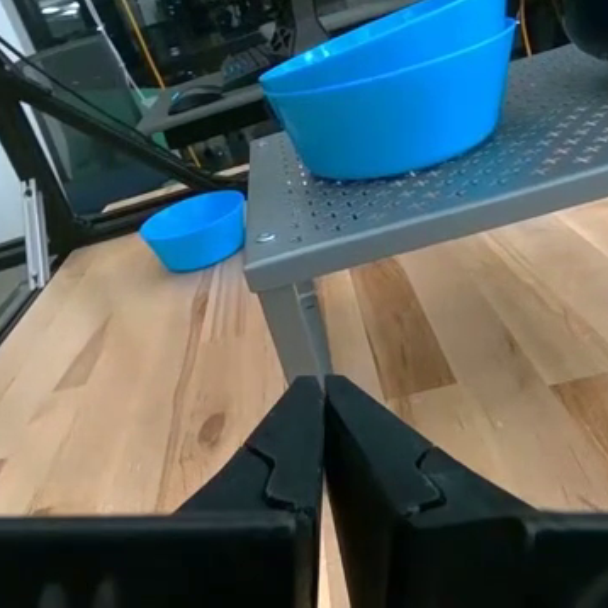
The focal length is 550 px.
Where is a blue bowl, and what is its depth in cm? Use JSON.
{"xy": [386, 124], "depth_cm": 23.2}
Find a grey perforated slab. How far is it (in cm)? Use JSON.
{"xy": [600, 133], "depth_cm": 23.0}
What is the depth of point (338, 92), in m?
0.225
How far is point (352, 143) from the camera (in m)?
0.242
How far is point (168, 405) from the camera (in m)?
0.393
